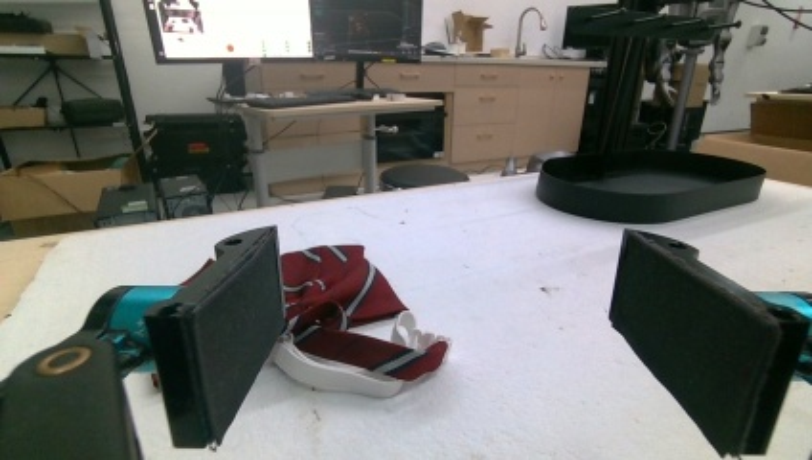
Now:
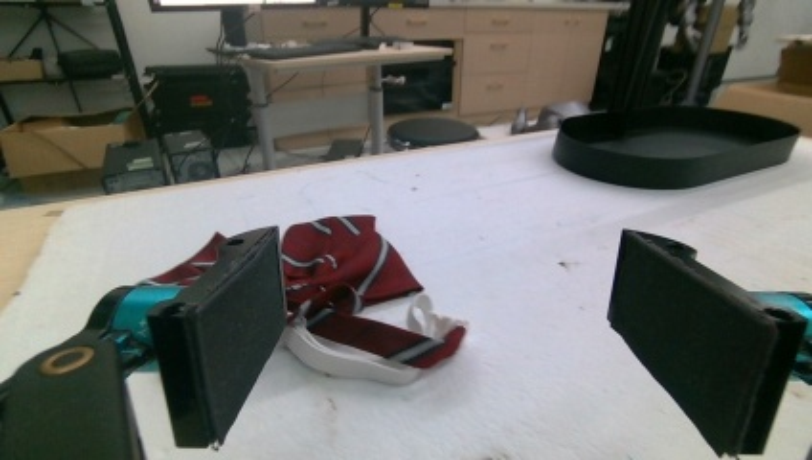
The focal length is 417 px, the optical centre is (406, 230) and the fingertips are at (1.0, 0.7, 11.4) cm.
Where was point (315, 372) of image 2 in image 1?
[301, 386]
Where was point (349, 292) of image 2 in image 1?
[337, 309]
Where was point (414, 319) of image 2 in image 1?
[398, 334]
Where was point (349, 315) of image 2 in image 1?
[336, 330]
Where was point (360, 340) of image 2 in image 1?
[346, 354]
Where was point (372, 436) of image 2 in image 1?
[354, 444]
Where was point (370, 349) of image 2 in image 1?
[355, 363]
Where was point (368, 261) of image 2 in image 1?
[356, 284]
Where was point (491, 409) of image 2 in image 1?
[471, 419]
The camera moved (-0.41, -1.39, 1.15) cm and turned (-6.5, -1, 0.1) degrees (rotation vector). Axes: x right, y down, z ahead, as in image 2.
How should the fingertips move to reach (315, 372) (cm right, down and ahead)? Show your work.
Match in image 1: (301, 386)
Lens distortion: small
With the camera's turn undone = (301, 386) rotated by (6.5, 1, -0.1) degrees = (312, 334)
Shift in y = 334 − 372 = -38 px
Pixels from centre = 334 − 230 = 104 px
Depth = (focal length × move down − pixels from centre × move ahead) ÷ shift = (417 × (-1.39) − 104 × 1.15) ÷ (-38) = (-579.63 − 119.6) ÷ (-38) = -699.23 ÷ (-38) = 18.4 cm
Right of the camera = (x − centre x) × depth ÷ focal length = (315 − 406) × 18.4 ÷ 417 = -4.0 cm
Down from the camera = (y − centre y) × depth ÷ focal length = (372 − 230) × 18.4 ÷ 417 = 6.3 cm
From the fingertips = (right, down, depth) − fingertips = (-4.0, 6.3, 18.4) − (1.0, 0.7, 11.4) = (-5.0, 5.6, 7.0) cm
Between the fingers? no
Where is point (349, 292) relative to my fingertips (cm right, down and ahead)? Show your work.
Match in image 1: (337, 309)
Lens distortion: small
With the camera's turn undone = (337, 309) rotated by (6.5, 1, -0.1) degrees = (346, 261)
Shift in y = 261 − 292 = -31 px
Pixels from centre = 261 − 230 = 31 px
Depth = (focal length × move down − pixels from centre × move ahead) ÷ shift = (417 × (-1.39) − 31 × 1.15) ÷ (-31) = (-579.63 − 35.65) ÷ (-31) = -615.28 ÷ (-31) = 19.8 cm
Right of the camera = (x − centre x) × depth ÷ focal length = (349 − 406) × 19.8 ÷ 417 = -2.7 cm
Down from the camera = (y − centre y) × depth ÷ focal length = (292 − 230) × 19.8 ÷ 417 = 2.9 cm
From the fingertips = (right, down, depth) − fingertips = (-2.7, 2.9, 19.8) − (1.0, 0.7, 11.4) = (-3.7, 2.2, 8.4) cm
Between the fingers? no
